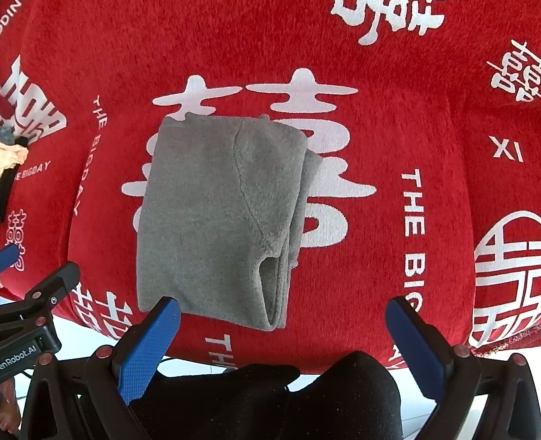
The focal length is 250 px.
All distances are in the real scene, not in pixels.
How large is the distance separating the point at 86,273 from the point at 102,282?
0.059m

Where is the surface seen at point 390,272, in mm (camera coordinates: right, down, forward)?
(166, 72, 304)

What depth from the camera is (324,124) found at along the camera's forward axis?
360 millimetres

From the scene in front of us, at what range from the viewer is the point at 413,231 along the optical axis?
0.310 m

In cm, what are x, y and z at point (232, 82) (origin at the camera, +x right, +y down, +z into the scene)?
(-7.4, -25.7, 40.4)

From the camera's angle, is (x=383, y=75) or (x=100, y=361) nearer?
(x=100, y=361)

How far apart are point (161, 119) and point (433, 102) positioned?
1.731ft

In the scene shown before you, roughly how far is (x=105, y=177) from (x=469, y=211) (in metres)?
0.694

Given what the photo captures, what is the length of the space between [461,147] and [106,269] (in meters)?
0.706

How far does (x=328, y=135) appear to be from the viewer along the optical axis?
1.166 feet

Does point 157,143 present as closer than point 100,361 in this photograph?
No

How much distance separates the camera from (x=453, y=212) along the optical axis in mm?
316

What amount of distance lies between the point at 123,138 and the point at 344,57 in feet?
1.482

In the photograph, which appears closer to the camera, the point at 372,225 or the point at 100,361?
the point at 100,361

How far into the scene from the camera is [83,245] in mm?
390

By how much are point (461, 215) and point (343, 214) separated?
219 mm

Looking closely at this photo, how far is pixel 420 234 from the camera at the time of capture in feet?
1.012

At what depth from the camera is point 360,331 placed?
300 mm

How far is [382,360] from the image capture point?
300mm

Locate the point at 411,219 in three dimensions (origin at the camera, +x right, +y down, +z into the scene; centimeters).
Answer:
(20.3, -0.3, 31.3)

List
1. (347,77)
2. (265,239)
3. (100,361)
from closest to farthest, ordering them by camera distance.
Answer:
(100,361)
(265,239)
(347,77)

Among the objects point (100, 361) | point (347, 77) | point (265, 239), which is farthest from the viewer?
point (347, 77)

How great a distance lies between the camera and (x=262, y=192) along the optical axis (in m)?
0.282
